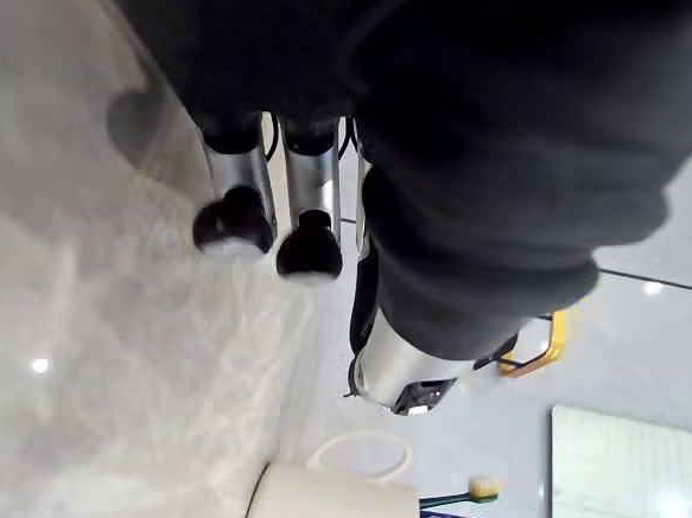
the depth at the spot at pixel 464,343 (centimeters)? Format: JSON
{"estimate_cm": 7}
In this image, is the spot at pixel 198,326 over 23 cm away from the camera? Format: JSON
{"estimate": false}
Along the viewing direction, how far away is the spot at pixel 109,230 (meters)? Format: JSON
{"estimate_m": 0.08}
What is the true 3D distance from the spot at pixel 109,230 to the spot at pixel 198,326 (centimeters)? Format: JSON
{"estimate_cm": 5}
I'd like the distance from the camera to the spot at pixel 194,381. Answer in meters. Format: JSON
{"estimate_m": 0.13}
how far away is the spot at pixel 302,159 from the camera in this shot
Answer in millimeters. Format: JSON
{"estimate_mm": 112}
